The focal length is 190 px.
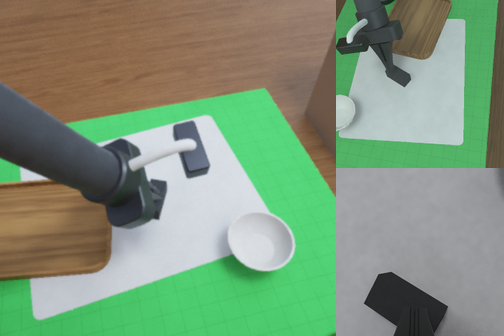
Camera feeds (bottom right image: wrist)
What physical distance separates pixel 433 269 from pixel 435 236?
0.101 ft

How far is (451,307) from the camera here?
0.173 m

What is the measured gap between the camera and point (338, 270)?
8.03 inches

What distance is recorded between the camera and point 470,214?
0.172 m

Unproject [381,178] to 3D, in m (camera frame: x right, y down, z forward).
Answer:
(-0.039, -0.074, 0.194)

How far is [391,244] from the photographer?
19.0 cm

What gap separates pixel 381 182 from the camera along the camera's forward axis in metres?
0.194

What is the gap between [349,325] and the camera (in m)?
0.199

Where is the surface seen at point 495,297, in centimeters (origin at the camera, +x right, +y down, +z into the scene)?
(6.4, 3.9, 16.5)

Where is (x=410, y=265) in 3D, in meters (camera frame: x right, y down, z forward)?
(-0.009, 0.013, 0.184)

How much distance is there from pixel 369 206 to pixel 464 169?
0.099 m

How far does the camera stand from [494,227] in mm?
166

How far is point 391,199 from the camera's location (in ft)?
0.626

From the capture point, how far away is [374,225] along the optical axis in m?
0.195
